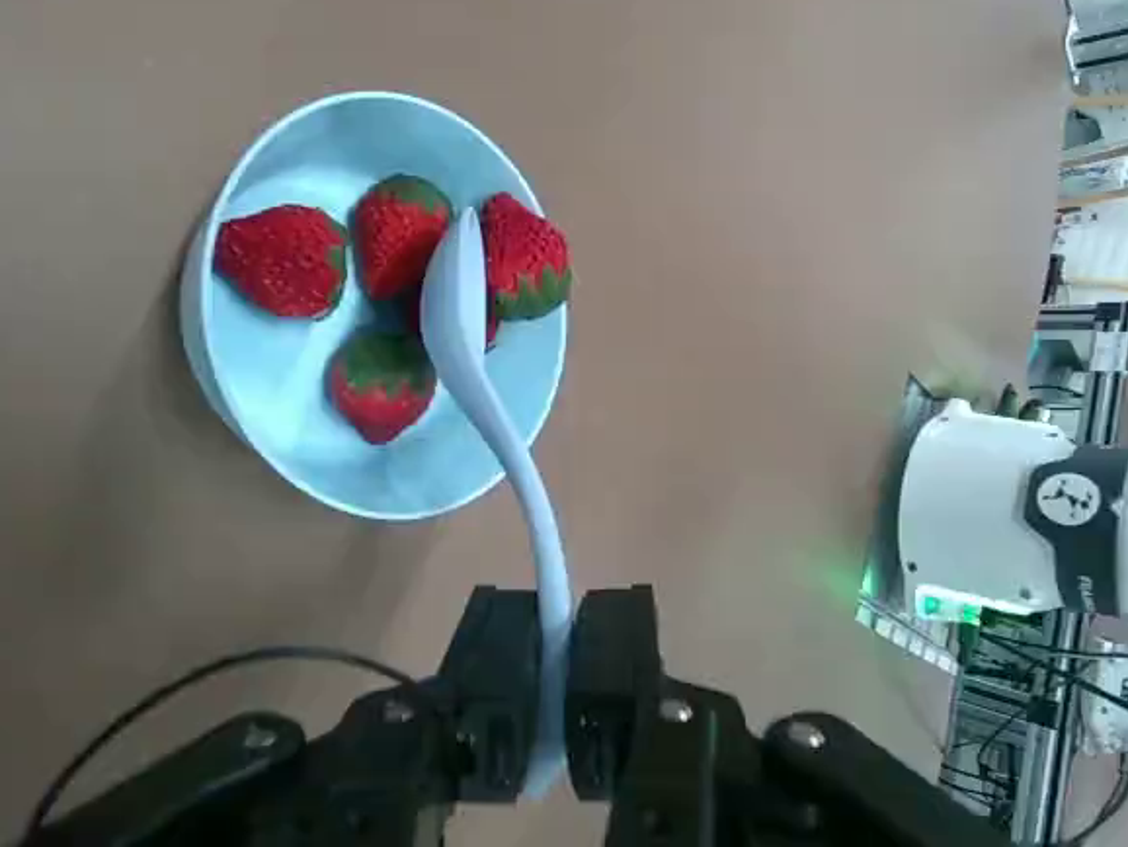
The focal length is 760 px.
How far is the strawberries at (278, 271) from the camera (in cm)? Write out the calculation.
Physical span ≈ 3.0 cm
Endpoints: (276, 315), (282, 206)
Span in the image = √((282 - 276)² + (315 - 206)²) = 109 px
Distance = focal length × physical span / span in the image = 760 × 3.0 / 109 = 20.9 cm
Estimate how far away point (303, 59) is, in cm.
23.5
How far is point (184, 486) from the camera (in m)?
0.216
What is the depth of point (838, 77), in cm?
48.8
